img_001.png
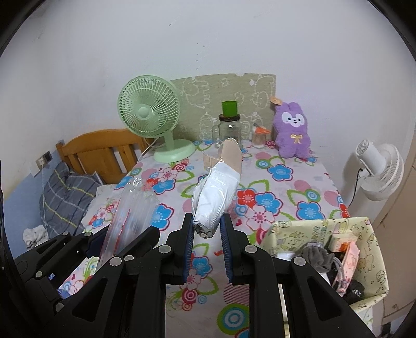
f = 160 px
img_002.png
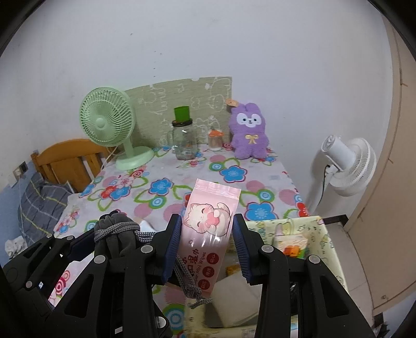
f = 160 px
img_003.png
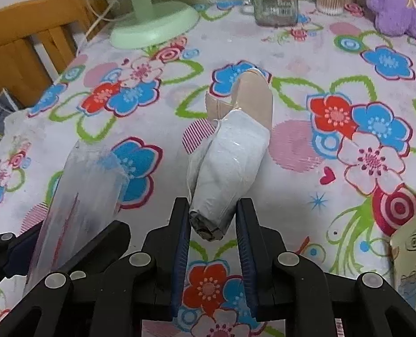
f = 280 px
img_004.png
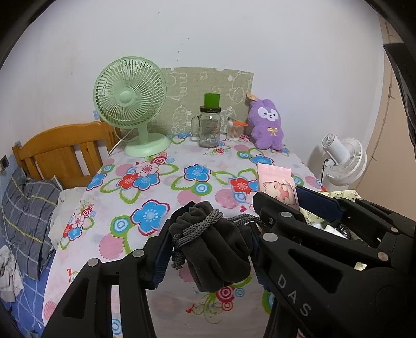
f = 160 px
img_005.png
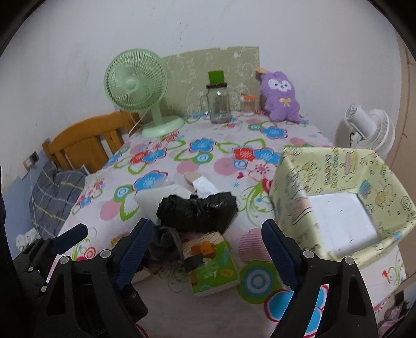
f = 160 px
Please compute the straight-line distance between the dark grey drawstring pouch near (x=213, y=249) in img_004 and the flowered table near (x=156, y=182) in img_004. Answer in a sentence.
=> I get 13.1 inches.
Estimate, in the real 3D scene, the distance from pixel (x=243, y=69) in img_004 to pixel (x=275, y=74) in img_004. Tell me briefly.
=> Estimated: 5.7 inches.
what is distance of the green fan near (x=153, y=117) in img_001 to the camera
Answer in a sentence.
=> I'd estimate 17.0 inches.
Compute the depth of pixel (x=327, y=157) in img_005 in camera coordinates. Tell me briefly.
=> About 6.9 inches from the camera.
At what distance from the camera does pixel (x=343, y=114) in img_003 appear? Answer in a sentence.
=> It's 10.3 inches away.
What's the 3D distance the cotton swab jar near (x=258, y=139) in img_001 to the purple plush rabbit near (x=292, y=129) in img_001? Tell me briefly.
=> ~5.3 inches
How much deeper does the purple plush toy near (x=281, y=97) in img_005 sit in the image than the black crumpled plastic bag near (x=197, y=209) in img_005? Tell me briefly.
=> Looks like 10.5 inches.
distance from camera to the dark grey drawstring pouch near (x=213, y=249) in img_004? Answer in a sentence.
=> The camera is 3.5 inches from the dark grey drawstring pouch near (x=213, y=249) in img_004.
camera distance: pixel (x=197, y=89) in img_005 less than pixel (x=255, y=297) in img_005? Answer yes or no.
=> no
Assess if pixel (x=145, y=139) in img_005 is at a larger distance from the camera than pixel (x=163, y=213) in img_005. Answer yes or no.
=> yes
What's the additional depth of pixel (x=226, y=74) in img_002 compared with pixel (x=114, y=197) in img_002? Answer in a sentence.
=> Depth difference is 3.5 inches.
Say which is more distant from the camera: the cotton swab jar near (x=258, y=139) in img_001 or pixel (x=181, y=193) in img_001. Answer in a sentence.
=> That would be the cotton swab jar near (x=258, y=139) in img_001.
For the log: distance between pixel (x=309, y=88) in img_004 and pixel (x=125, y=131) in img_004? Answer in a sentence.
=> They're about 34.4 inches apart.
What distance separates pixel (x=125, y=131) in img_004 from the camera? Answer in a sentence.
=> It's about 23.6 inches away.
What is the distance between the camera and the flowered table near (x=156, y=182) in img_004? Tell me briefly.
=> 15.3 inches from the camera.
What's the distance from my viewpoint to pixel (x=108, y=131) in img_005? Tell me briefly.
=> Depth: 26.9 inches.
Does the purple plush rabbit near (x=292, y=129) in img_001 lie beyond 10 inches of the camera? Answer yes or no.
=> yes
